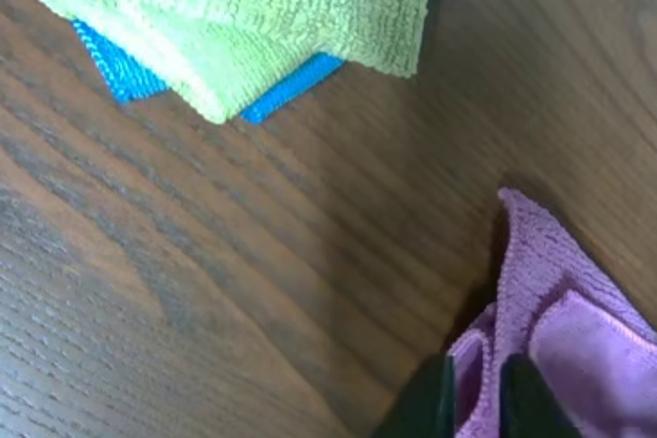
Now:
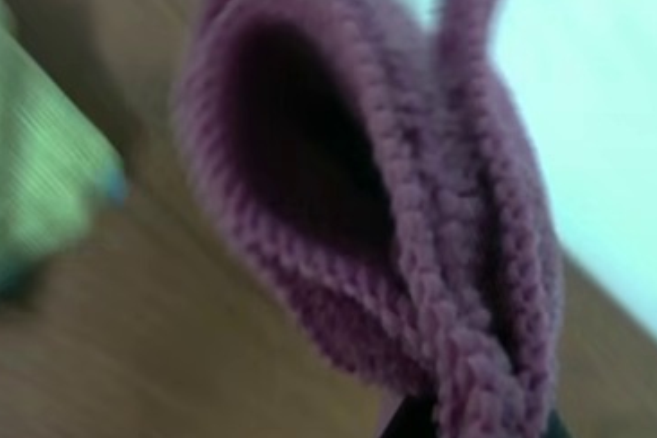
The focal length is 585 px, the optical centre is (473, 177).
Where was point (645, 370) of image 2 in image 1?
out of view
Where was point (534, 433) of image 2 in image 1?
on the gripper
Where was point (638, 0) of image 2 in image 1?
out of view
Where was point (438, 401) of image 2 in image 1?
on the gripper
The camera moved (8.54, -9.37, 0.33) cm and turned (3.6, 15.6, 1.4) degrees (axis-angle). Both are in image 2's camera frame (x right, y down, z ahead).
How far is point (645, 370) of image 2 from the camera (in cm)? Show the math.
In image 1: out of view, so can't triangulate
Depth ~ 51.8 cm
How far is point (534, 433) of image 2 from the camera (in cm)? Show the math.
In image 1: it moves with the camera, so can't triangulate
Depth ~ 6.5 cm
